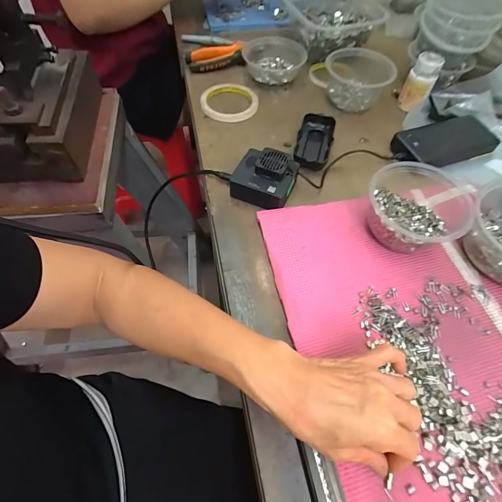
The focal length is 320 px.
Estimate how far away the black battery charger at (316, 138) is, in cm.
49.7
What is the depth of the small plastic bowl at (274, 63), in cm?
60.5
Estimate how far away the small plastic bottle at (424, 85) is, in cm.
54.6
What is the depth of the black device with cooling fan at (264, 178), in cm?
44.1
